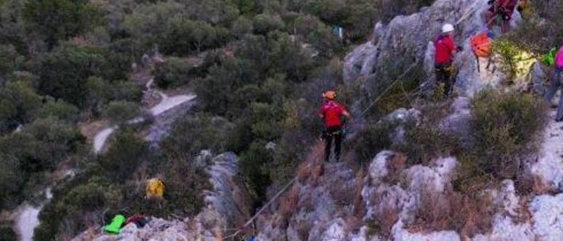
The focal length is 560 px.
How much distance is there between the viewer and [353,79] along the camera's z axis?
2141 centimetres

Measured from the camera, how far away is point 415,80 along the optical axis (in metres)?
17.0

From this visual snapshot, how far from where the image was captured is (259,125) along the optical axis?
19949 mm

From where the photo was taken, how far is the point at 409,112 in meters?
14.2

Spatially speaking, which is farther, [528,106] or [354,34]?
[354,34]

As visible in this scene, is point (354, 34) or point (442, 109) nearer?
point (442, 109)

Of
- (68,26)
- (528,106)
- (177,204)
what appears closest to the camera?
(528,106)

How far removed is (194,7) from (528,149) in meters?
45.7

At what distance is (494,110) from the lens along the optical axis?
12065 millimetres

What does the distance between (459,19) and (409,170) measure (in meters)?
7.94

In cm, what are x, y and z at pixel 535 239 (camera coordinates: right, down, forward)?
(518, 242, 1100)

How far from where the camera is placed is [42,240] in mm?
21131

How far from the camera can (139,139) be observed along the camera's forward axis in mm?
24651

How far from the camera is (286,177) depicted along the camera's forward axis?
15.9m

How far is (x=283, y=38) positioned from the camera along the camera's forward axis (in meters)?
39.0

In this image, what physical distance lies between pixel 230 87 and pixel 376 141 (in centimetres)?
2075

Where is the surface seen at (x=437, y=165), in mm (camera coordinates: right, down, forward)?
(3475, 1005, 12199)

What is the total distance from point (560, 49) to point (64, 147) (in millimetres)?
27906

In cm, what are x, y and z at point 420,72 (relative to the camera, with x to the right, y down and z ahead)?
(431, -150, 1707)

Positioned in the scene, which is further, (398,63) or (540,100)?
(398,63)

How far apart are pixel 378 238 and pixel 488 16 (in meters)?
8.61

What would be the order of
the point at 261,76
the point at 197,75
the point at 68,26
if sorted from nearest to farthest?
the point at 261,76 → the point at 197,75 → the point at 68,26

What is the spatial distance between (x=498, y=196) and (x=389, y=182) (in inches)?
92.9
